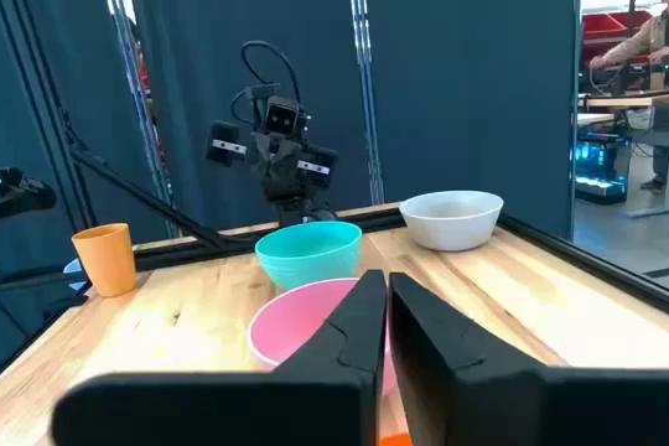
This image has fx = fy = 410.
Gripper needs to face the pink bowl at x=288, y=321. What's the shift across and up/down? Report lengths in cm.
left: 6.8 / down: 17.8
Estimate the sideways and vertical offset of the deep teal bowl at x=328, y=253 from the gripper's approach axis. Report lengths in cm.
left: 3.3 / down: 16.1
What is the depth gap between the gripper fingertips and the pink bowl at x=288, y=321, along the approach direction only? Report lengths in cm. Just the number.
24.4
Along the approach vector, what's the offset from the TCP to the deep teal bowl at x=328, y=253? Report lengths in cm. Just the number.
36.7
